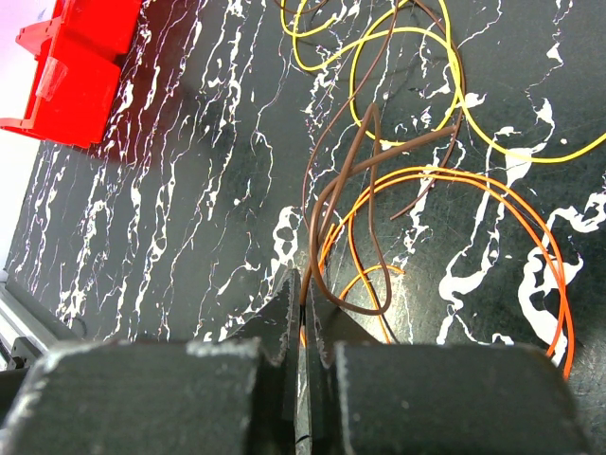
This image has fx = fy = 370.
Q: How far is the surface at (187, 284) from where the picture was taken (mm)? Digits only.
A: 336
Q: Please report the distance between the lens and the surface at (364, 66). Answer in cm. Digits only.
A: 26.7
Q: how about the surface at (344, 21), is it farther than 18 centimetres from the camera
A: Yes
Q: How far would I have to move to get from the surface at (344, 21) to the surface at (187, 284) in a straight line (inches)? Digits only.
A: 10.1
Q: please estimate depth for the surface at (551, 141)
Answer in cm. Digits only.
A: 19.3
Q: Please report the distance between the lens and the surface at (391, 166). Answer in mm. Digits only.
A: 242
